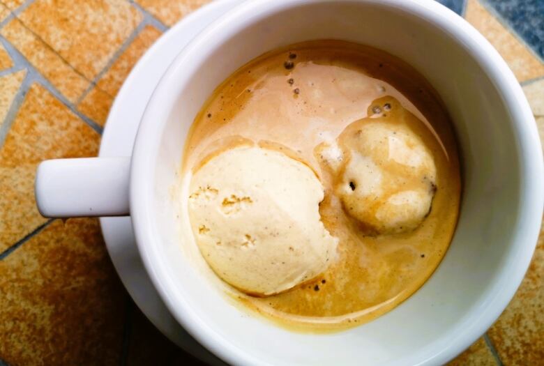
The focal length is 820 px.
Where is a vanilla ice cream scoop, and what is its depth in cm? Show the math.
Position in the image: (260, 219)
Edges: (213, 157), (305, 279)
Apparent size = sqrt((305 - 213)**2 + (279 - 157)**2) = 153 px
Actual size ~ 4.7 cm
Depth = focal length * actual size / apparent size = 820 * 4.7 / 153 = 25.2 cm
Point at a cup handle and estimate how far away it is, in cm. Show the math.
Position in the image: (83, 187)
Edges: (35, 189), (128, 185)
Apparent size = sqrt((128 - 35)**2 + (189 - 185)**2) = 93 px
Actual size ~ 2.6 cm
Depth = focal length * actual size / apparent size = 820 * 2.6 / 93 = 22.9 cm
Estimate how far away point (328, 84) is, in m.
0.268
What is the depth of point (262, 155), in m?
0.257
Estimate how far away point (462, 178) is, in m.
0.267
